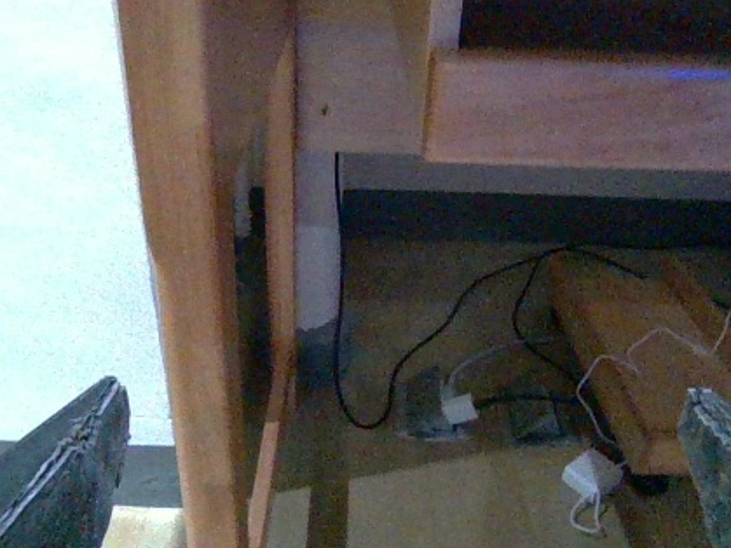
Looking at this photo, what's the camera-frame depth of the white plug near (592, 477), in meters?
0.986 m.

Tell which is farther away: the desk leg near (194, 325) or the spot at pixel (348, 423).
The spot at pixel (348, 423).

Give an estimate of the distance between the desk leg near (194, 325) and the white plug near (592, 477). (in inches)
30.3 in.

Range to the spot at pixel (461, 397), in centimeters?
111.4 cm.

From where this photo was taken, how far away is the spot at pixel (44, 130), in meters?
0.623 m.

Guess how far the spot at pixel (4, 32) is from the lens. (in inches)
22.7 in.

